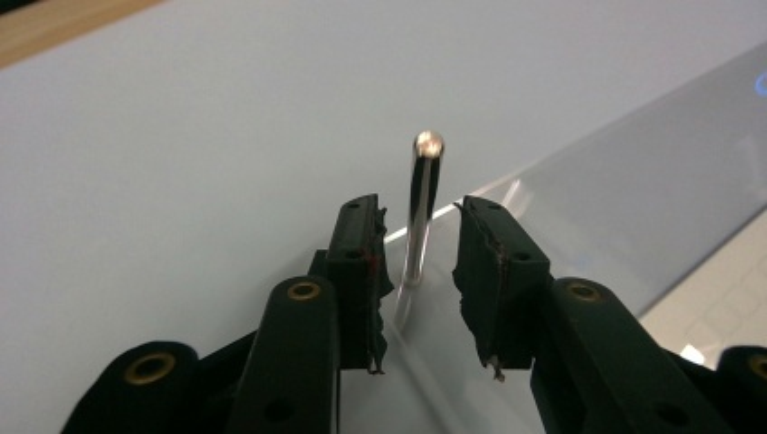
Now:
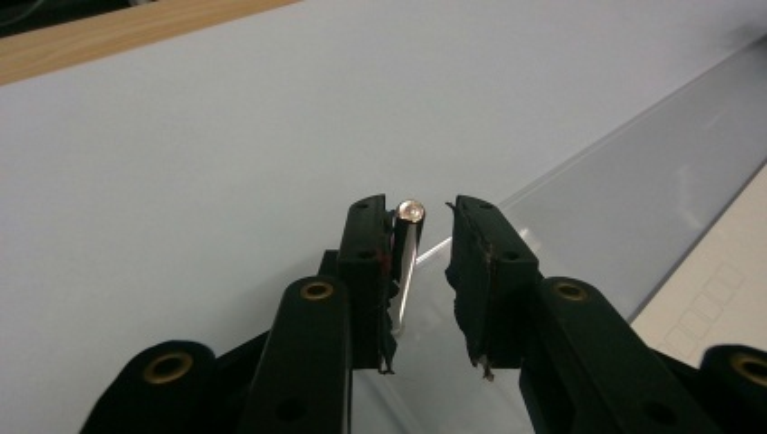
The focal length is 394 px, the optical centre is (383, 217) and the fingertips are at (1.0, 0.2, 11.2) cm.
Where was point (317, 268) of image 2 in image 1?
[308, 267]
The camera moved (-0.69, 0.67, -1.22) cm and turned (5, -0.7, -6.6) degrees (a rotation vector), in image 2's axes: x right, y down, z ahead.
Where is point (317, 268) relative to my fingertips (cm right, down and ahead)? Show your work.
Same point in image 1: (308, 267)
Lens distortion: small
Without the rotation = (308, 267) rotated by (-5, 0.7, 6.6) degrees = (305, 293)
Disparity in y = 293 - 268 = 25 px
Pixels from centre = 293 - 217 = 76 px
Depth = (focal length * move down - pixels from centre * move ahead) / disparity = (394 * 0.67 - 76 * (-1.22)) / 25 = (263.98 - (-92.72)) / 25 = 356.7 / 25 = 14.3 cm
Right of the camera = (x - centre x) * depth / focal length = (317 - 383) * 14.3 / 394 = -2.4 cm
Down from the camera = (y - centre y) * depth / focal length = (268 - 217) * 14.3 / 394 = 1.9 cm
From the fingertips = (right, down, depth) - fingertips = (-2.4, 1.9, 14.3) - (1.0, 0.2, 11.2) = (-3.4, 1.7, 3.1) cm
Is that point where the fingertips would close? no
